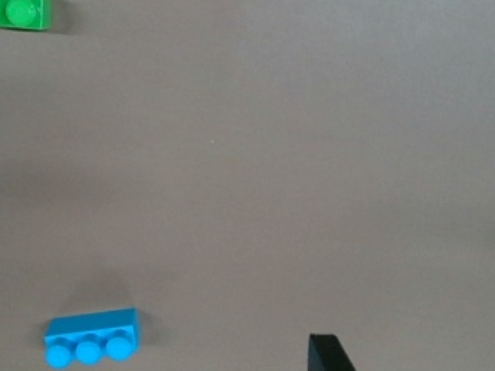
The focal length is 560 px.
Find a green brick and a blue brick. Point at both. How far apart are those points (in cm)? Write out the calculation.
Green brick: pixel (6, 10), depth ≈ 51.2 cm
Blue brick: pixel (105, 334), depth ≈ 58.6 cm
Offset in the image plane ≈ 33.4 cm
Depth offset = 58.6 - 51.2 = 7.4 cm
Distance = √(offset in the image plane² + depth offset²) = √(33.4² + 7.4²) = 34.2 cm
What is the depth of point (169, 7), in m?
0.550
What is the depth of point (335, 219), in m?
0.600
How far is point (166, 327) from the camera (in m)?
0.627
